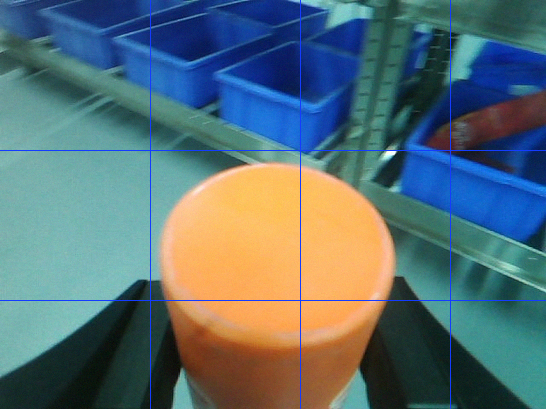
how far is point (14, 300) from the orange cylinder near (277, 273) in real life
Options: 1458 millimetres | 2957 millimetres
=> 1458 millimetres
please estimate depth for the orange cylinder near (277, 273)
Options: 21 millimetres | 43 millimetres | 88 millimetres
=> 88 millimetres
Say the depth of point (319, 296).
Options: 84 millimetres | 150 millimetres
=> 84 millimetres
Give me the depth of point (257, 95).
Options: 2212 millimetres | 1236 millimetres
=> 1236 millimetres
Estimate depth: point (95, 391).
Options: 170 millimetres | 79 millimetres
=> 79 millimetres
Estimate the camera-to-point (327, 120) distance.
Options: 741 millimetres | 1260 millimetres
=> 1260 millimetres
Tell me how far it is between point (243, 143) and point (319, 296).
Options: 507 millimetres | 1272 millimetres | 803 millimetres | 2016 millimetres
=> 1272 millimetres
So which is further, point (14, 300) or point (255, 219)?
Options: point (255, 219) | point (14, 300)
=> point (14, 300)
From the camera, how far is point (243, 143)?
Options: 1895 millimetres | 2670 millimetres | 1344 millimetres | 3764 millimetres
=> 1344 millimetres
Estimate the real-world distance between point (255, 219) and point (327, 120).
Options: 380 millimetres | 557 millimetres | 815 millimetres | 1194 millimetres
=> 1194 millimetres
